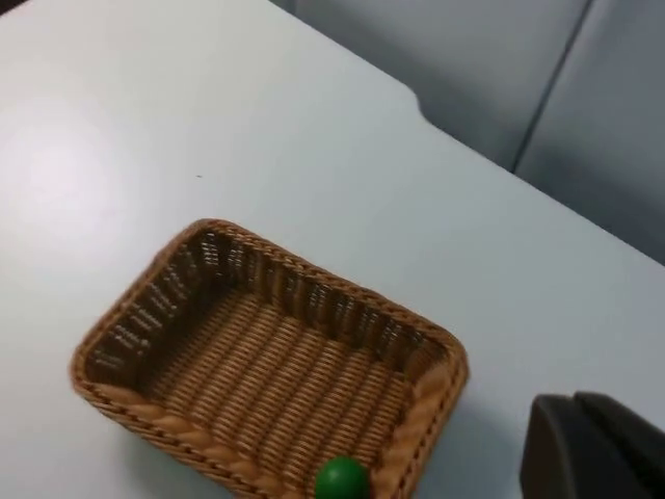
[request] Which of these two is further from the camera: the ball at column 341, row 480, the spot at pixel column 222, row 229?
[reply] Looks like the spot at pixel column 222, row 229.
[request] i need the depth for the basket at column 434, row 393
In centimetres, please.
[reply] I'd estimate 51.9 centimetres.
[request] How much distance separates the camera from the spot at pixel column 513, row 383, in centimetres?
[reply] The spot at pixel column 513, row 383 sits about 59.3 centimetres away.
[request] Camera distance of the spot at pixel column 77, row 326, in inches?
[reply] 24.1 inches or so.
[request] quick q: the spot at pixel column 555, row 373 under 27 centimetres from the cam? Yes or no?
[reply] no
